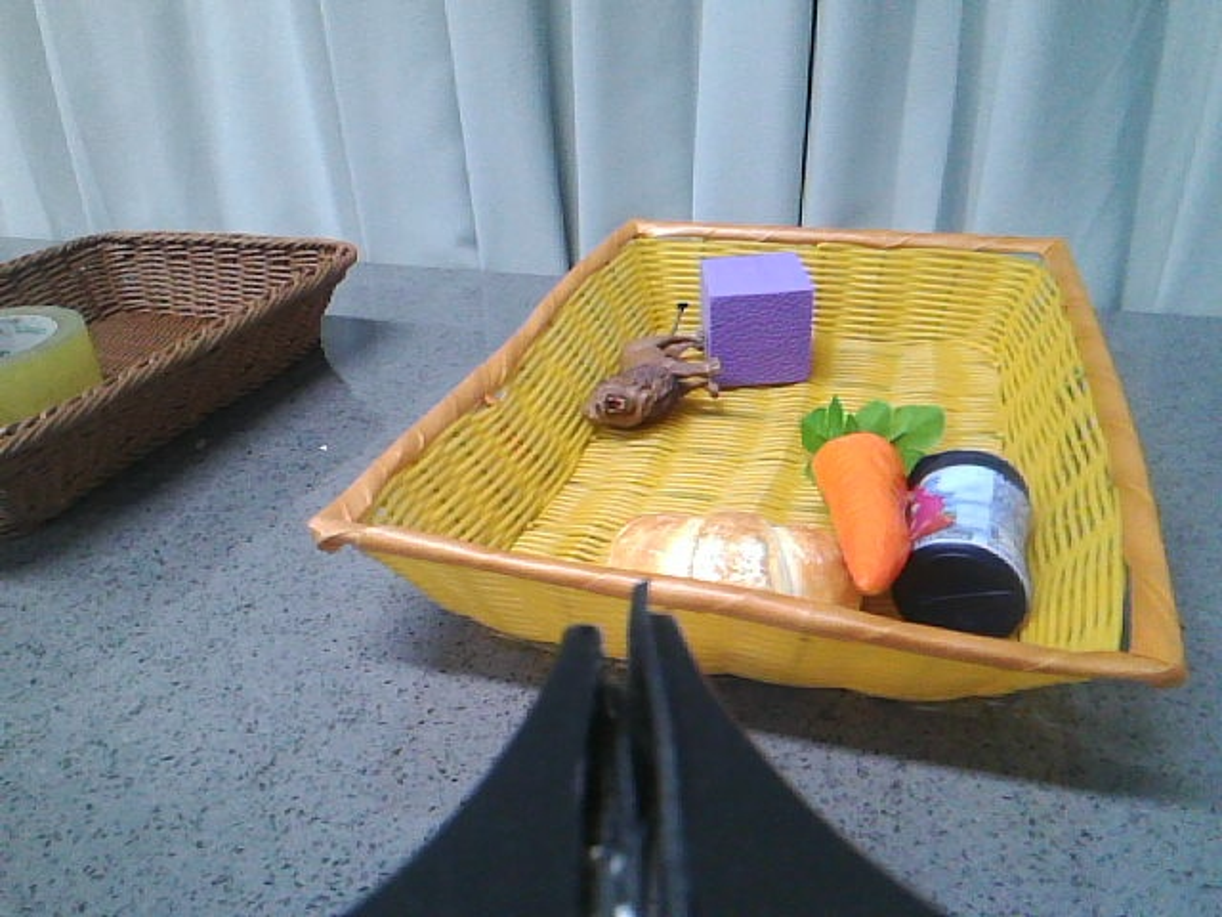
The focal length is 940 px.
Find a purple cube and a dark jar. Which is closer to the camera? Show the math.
Purple cube: pixel (755, 319), depth: about 54.3 cm
Dark jar: pixel (965, 541), depth: about 34.3 cm
Compare the depths: 34.3 < 54.3
Closer: dark jar
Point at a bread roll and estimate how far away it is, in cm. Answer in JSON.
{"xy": [732, 553], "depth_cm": 33.1}
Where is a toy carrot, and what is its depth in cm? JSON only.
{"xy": [871, 501], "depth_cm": 35.6}
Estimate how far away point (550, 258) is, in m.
0.81
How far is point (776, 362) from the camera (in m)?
0.56
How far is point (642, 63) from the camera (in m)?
0.72
